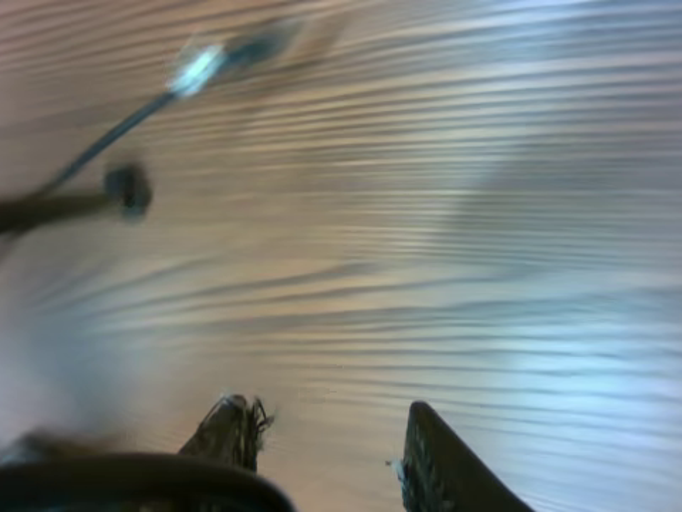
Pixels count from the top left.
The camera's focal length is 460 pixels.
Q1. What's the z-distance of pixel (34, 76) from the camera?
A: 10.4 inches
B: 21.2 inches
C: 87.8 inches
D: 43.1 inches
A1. A: 10.4 inches

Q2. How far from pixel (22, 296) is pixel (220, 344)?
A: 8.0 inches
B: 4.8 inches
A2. A: 8.0 inches

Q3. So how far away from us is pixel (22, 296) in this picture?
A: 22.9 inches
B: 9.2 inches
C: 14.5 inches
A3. C: 14.5 inches

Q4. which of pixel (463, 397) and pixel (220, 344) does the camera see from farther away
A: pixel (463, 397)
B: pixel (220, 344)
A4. B: pixel (220, 344)

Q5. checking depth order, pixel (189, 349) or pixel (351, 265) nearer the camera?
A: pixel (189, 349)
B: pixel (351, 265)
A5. B: pixel (351, 265)

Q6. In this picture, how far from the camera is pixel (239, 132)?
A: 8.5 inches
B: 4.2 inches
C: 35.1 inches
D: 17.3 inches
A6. A: 8.5 inches

